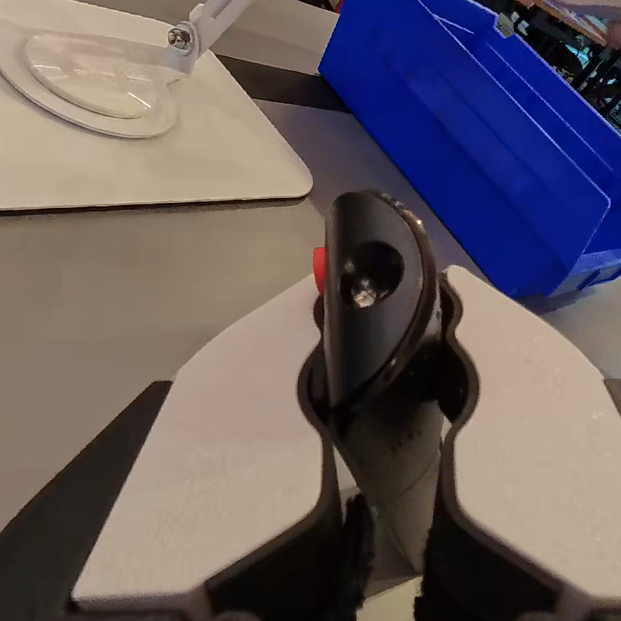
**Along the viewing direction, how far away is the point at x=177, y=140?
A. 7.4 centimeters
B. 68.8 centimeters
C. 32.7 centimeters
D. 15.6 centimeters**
C

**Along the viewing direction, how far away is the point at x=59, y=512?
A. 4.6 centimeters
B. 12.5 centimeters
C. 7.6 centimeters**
C

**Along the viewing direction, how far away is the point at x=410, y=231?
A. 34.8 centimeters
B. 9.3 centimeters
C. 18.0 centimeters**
B

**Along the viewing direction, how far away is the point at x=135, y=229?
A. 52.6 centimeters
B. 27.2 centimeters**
B

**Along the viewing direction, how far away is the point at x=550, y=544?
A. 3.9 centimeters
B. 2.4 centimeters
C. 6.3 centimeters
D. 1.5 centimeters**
C

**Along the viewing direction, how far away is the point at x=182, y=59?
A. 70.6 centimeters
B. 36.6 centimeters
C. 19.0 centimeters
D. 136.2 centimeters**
B

